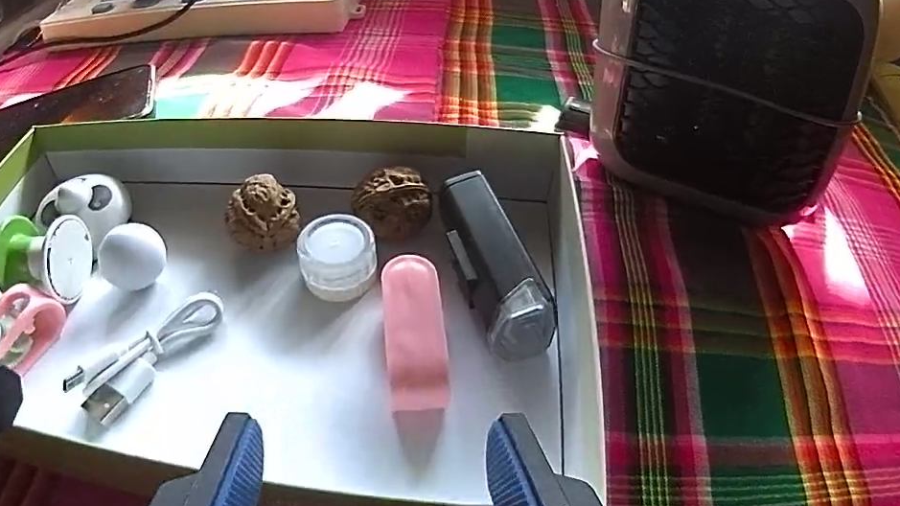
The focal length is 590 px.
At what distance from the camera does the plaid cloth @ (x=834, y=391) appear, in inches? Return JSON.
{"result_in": 6.5}
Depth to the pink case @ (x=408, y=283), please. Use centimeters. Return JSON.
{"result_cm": 17.8}
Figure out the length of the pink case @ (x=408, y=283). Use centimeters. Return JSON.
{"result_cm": 4.8}
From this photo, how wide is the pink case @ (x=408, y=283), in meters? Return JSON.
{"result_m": 0.017}
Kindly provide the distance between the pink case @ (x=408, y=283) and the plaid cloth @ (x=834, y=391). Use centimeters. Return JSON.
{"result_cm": 16.6}
